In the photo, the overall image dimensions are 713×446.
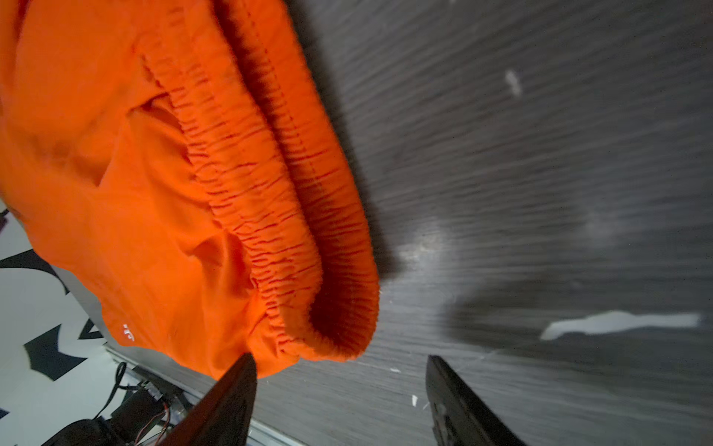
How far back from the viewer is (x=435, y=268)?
9.2 centimetres

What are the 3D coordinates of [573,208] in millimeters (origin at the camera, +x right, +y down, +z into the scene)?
(60, -4, 65)

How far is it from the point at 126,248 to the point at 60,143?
0.253 feet

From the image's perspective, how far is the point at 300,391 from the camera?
0.189 m

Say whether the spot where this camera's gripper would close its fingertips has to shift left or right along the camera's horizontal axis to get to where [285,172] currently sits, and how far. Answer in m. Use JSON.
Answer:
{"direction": "left", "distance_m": 0.019}

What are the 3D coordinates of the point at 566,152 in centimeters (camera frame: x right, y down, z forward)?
(5.5, -1.7, 6.1)

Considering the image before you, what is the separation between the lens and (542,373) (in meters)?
0.088

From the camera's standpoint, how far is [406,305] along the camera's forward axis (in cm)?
10.6

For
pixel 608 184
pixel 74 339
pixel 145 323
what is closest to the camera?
pixel 608 184

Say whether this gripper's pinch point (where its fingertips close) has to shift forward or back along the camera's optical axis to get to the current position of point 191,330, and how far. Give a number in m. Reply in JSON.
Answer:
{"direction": "forward", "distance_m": 0.082}

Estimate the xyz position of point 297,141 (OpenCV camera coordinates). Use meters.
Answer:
(-0.015, -0.027, 0.087)

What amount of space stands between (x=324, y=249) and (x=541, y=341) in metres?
0.080

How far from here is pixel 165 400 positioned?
1.397 ft

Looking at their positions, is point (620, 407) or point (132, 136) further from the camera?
point (132, 136)

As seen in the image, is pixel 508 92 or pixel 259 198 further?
pixel 259 198

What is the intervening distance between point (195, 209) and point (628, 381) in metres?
0.165

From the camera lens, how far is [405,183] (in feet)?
0.276

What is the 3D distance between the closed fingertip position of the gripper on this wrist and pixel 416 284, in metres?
0.042

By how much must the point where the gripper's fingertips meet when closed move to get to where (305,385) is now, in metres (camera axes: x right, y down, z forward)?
(-0.024, 0.058, 0.087)

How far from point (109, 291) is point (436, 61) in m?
0.348

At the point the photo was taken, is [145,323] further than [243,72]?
Yes

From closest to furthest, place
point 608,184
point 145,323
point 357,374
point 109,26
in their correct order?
point 608,184 < point 109,26 < point 357,374 < point 145,323

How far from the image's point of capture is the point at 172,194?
11.4cm

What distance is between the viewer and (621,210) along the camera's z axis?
0.198 feet

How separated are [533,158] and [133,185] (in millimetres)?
185

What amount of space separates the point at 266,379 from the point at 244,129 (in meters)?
0.199

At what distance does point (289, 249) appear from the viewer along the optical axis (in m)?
0.094
